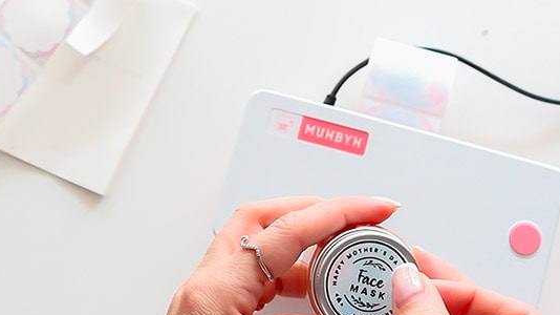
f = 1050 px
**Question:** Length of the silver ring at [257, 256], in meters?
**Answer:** 0.023 m

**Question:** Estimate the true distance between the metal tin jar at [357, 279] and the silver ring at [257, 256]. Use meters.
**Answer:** 0.047 m

